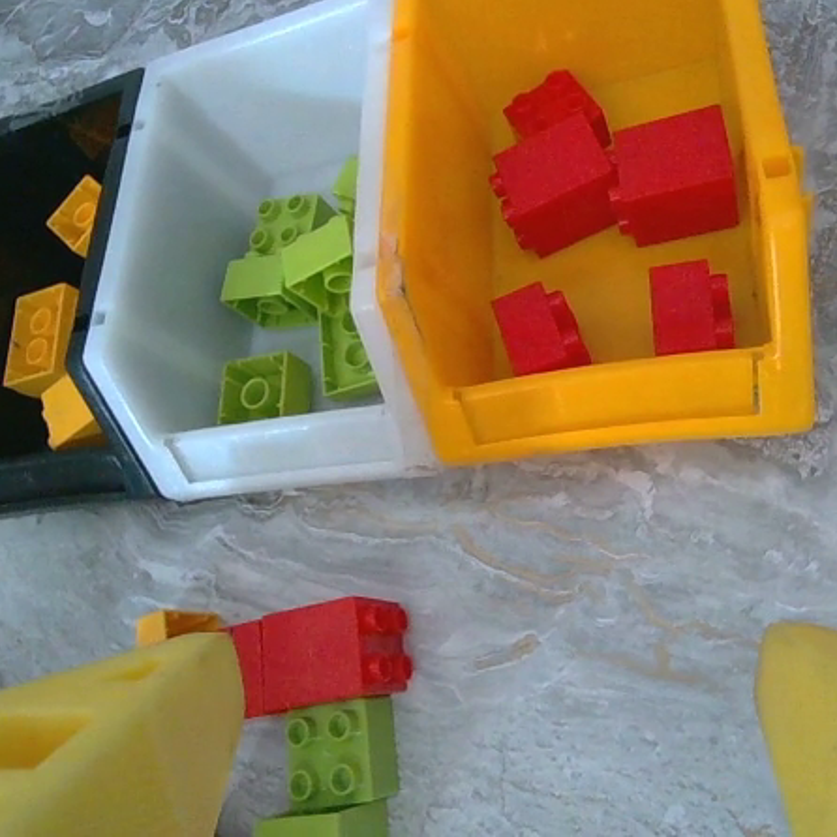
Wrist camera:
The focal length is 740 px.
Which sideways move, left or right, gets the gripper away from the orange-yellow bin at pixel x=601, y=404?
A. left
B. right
A
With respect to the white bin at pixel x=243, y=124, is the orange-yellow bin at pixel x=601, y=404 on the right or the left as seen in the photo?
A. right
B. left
A
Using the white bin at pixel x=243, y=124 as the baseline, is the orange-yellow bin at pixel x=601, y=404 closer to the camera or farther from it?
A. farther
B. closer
B
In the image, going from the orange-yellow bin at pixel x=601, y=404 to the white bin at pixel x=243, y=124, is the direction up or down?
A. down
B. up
B
